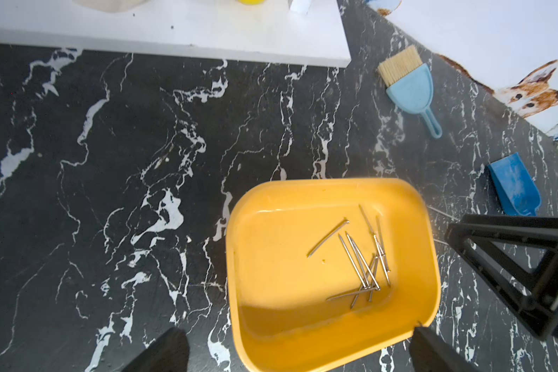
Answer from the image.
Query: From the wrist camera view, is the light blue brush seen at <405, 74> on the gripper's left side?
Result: No.
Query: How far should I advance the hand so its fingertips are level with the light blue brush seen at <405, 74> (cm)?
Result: About 40 centimeters.
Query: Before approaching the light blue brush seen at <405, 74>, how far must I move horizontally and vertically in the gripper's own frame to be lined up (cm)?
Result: Right 18 centimeters, up 9 centimeters.
